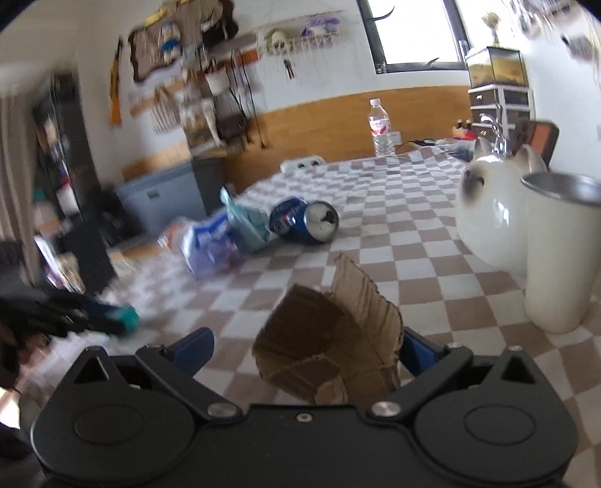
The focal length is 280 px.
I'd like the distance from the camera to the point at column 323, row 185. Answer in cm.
The depth of the point at column 323, row 185 is 71.7 centimetres.

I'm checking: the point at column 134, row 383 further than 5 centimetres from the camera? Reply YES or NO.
YES.

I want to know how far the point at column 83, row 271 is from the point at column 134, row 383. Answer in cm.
Measured in 3D, the distance from the point at column 83, row 271 to the point at column 134, row 383 is 175.3 centimetres.

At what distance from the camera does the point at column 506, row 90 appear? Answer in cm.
Relative to the camera, the point at column 506, row 90 sits at a depth of 80.4 centimetres.

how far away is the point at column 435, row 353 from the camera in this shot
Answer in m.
From the lens, the point at column 435, row 353 is about 0.090 metres away.

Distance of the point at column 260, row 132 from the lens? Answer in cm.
The depth of the point at column 260, row 132 is 164.9 centimetres.

